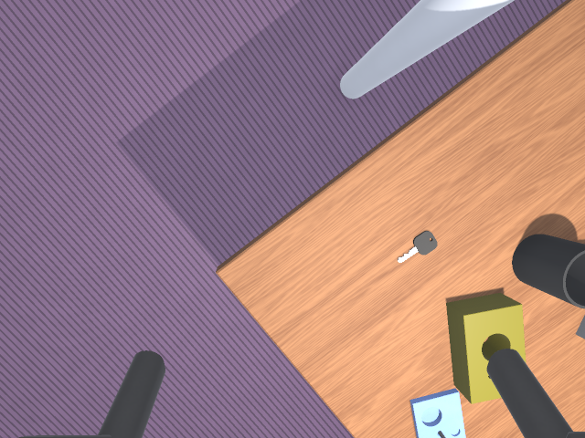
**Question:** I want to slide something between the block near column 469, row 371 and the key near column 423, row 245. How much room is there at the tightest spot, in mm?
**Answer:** 69 mm

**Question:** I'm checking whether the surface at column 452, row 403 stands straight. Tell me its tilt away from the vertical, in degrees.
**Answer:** 90°

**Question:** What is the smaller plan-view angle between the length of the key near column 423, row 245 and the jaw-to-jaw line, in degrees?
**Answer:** 33°

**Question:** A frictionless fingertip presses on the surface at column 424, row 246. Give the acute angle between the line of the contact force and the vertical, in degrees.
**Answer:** 0°

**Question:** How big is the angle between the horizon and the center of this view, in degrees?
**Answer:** 80°

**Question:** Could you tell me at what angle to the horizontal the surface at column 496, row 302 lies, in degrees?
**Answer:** 90°

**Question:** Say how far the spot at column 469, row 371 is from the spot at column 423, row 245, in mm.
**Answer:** 154 mm

